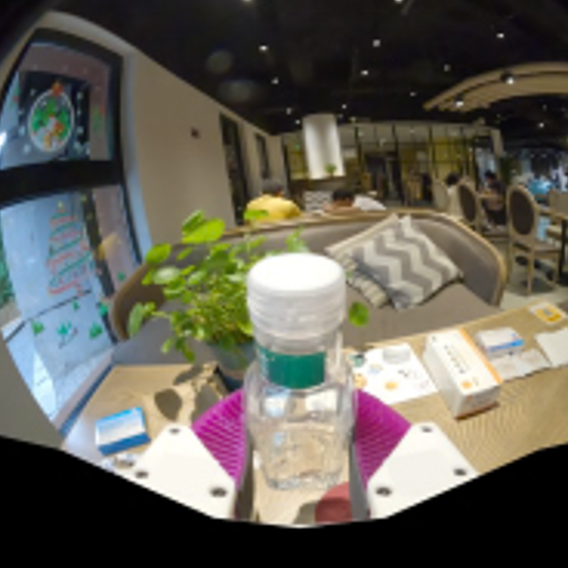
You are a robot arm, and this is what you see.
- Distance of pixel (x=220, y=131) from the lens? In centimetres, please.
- Pixel (x=220, y=131) lies at roughly 313 centimetres from the camera.
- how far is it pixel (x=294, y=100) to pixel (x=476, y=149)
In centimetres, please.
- The distance of pixel (x=294, y=100) from pixel (x=476, y=149) is about 463 centimetres.
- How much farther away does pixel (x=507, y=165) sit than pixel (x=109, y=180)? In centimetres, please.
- The depth gap between pixel (x=109, y=180) and the farther pixel (x=507, y=165) is 280 centimetres.
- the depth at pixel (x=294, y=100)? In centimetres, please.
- The distance from the camera to pixel (x=294, y=100) comes out to 427 centimetres.
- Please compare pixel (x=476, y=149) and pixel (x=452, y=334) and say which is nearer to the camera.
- Of pixel (x=476, y=149) and pixel (x=452, y=334), the camera is closer to pixel (x=452, y=334).
